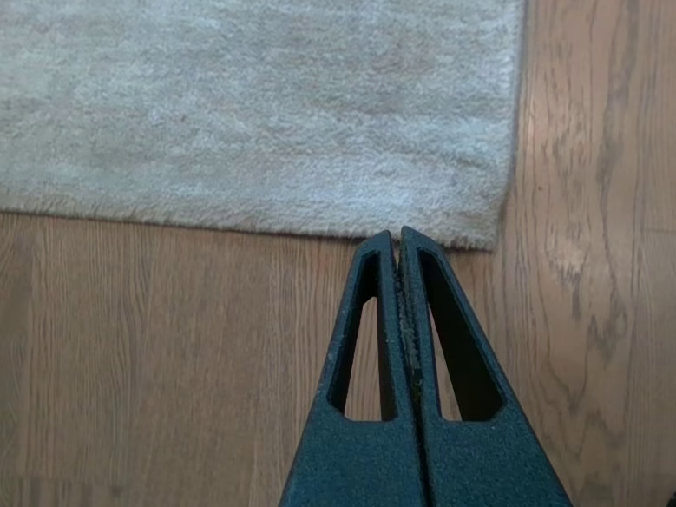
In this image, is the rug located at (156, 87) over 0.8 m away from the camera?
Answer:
No.
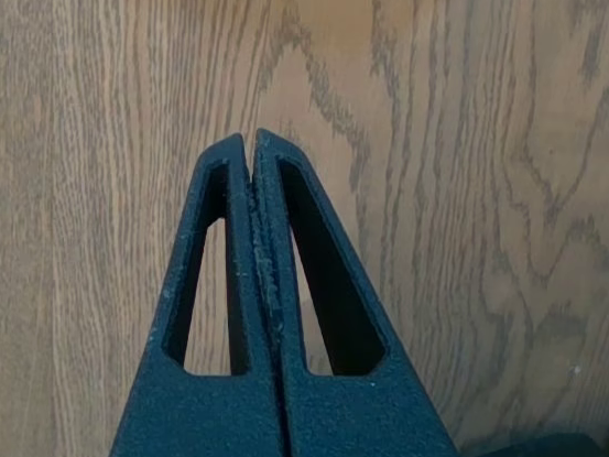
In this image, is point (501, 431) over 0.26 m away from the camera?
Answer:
Yes.
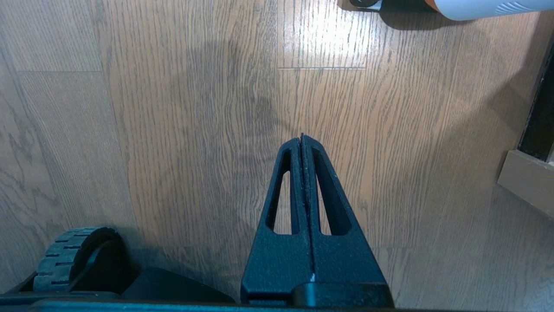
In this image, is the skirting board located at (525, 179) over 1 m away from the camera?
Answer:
No.
